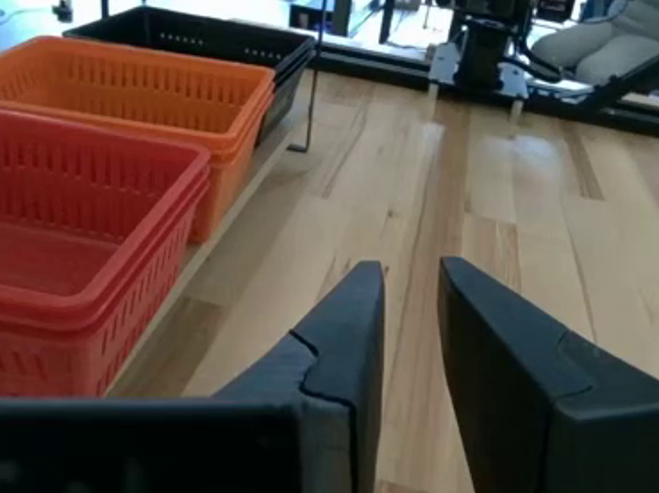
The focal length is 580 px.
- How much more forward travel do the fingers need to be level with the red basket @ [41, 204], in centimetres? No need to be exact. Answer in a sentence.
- Counting only the direction the gripper points, the red basket @ [41, 204] is ahead of the jaw tips by 17 cm.
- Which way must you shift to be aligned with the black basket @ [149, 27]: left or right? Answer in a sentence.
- For alignment with the black basket @ [149, 27], the direction of travel is left.
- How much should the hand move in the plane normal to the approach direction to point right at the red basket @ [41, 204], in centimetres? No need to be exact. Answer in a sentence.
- The alignment correction needed for the red basket @ [41, 204] in the end effector's frame is 17 cm left and 5 cm down.
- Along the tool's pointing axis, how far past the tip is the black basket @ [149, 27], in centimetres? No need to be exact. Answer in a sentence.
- The black basket @ [149, 27] lies ahead of the gripper tips, along the gripper axis, by 40 cm.
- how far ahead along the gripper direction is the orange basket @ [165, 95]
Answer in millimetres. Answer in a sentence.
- In the pointing direction, the distance still to close between the jaws and the orange basket @ [165, 95] is 270 mm.
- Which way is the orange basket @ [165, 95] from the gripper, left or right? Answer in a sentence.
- Aligning the TCP with the orange basket @ [165, 95] requires a shift to the left.
